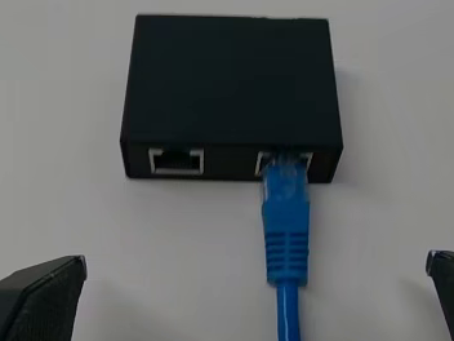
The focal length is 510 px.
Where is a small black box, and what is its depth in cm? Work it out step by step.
Location: (228, 92)
Opposite edges: (126, 95), (336, 101)
Apparent span = √((336 - 126)² + (101 - 95)²) = 210 px
Actual span ≈ 5.5 cm
Distance from the camera = focal length × actual span / apparent span = 510 × 5.5 / 210 = 13.4 cm
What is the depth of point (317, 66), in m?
0.14
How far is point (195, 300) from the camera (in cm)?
12.4
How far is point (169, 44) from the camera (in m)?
0.14
